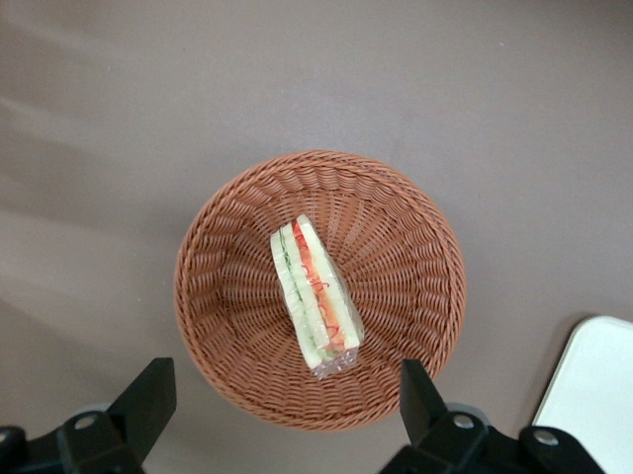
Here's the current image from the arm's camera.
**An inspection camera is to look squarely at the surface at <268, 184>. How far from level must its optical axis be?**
28°

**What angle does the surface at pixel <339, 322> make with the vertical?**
52°

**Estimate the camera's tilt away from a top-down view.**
8°

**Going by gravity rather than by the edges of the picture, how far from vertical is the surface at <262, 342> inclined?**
85°

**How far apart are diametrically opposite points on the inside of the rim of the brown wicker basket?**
27.3 cm

